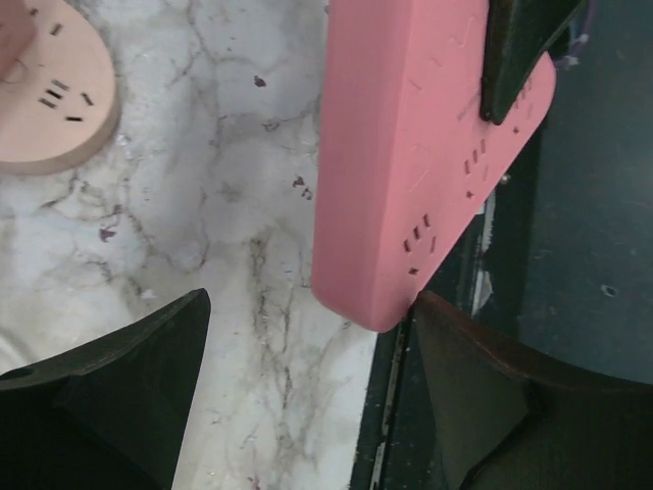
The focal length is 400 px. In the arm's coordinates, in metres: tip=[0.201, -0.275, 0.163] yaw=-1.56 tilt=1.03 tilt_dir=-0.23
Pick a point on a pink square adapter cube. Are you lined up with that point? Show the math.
Pink square adapter cube: pixel (411, 160)
Spot straight below the gripper: (310, 300)
Offset right in the picture ≈ 0.017 m
Offset up in the picture ≈ 0.042 m
Picture right, in the arm's axes = (cos(yaw), sin(yaw)) = (cos(-1.56), sin(-1.56)) = (0.011, -1.000)
Picture up, in the arm's axes = (-sin(yaw), cos(yaw)) = (1.000, 0.011)
Move = offset right · picture right + offset up · picture up = 0.017 · (0.011, -1.000) + 0.042 · (1.000, 0.011) = (0.042, -0.017) m
Target = tip + move = (0.201, -0.275) + (0.042, -0.017) = (0.243, -0.292) m
Distance to move = √(0.042² + (-0.017)²) = 0.045 m
Lined up (within 0.02 m)? 0.045 ≥ 0.02, so no
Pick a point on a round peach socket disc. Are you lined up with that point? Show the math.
Round peach socket disc: pixel (59, 107)
Spot straight below the gripper: (310, 300)
Offset right in the picture ≈ -0.111 m
Offset up in the picture ≈ 0.104 m
Picture right, in the arm's axes = (cos(yaw), sin(yaw)) = (cos(-1.56), sin(-1.56)) = (0.011, -1.000)
Picture up, in the arm's axes = (-sin(yaw), cos(yaw)) = (1.000, 0.011)
Move = offset right · picture right + offset up · picture up = -0.111 · (0.011, -1.000) + 0.104 · (1.000, 0.011) = (0.103, 0.112) m
Target = tip + move = (0.201, -0.275) + (0.103, 0.112) = (0.304, -0.163) m
Distance to move = √(0.103² + 0.112²) = 0.152 m
Lined up (within 0.02 m)? 0.152 ≥ 0.02, so no
